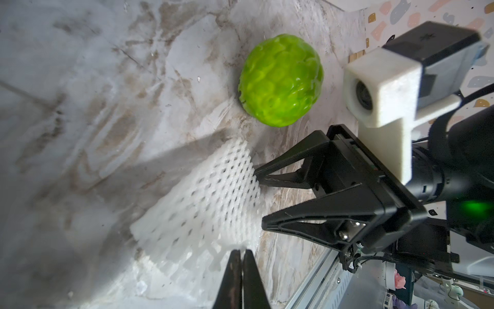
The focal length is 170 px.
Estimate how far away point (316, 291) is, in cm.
28.1
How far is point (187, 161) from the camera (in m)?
0.138
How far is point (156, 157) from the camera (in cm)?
12.3
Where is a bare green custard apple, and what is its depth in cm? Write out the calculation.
Position in the image: (280, 80)
Edges: (248, 56), (313, 104)
Size in pixels = sqrt((313 - 248)^2 + (104 - 56)^2) = 81 px
Actual size: about 6.8 cm
Distance = focal length * actual size / size in pixels = 170 * 6.8 / 81 = 14.3 cm
